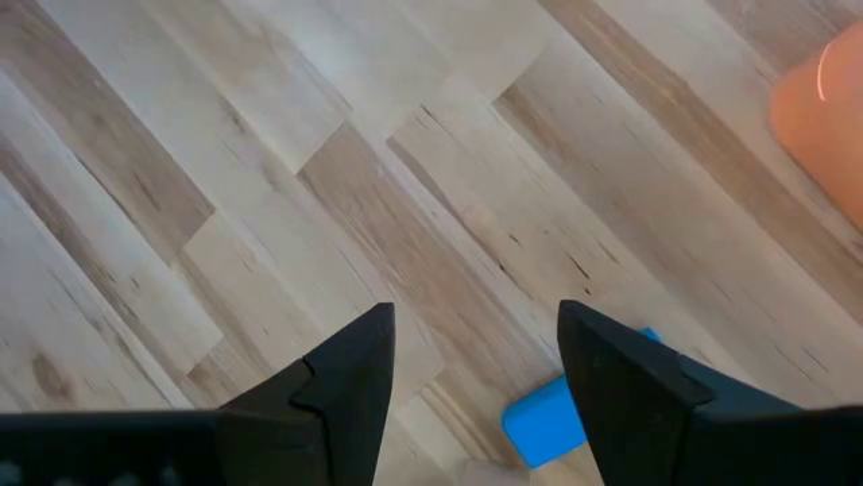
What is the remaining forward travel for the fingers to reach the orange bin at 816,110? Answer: about 45 millimeters
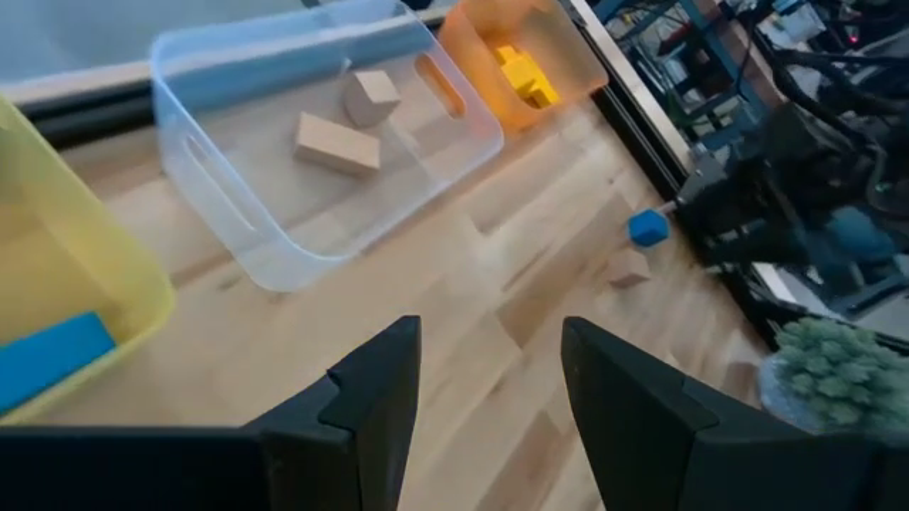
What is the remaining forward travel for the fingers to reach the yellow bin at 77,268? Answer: about 116 millimeters
